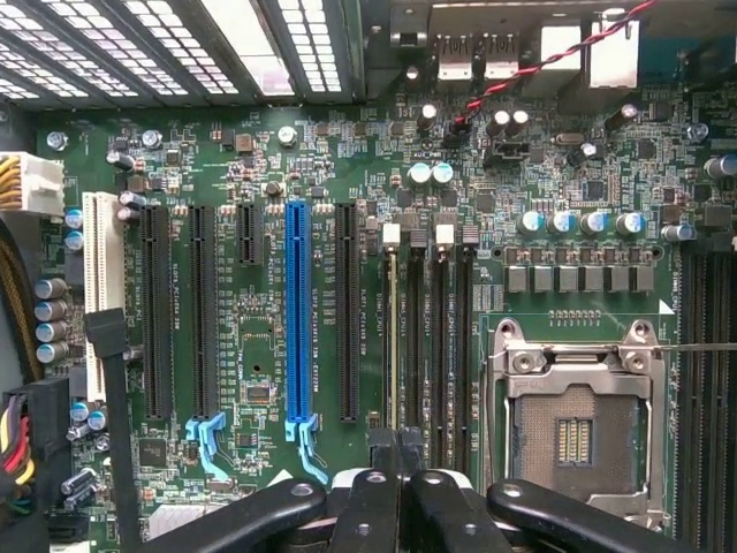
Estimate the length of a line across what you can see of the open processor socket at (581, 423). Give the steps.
True size: about 7.5 cm
Opposite edges: (487, 423), (665, 423)
Size in pixels = 665 - 487 = 178 px
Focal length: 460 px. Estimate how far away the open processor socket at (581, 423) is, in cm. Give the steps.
Distance = focal length * true size / size in pixels = 460 * 7.5 / 178 = 19.4 cm
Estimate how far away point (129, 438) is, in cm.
19.2
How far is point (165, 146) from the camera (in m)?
0.194
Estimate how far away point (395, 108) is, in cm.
19.0
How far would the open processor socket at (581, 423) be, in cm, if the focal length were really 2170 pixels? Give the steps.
Distance = focal length * true size / size in pixels = 2170 * 7.5 / 178 = 91.4 cm
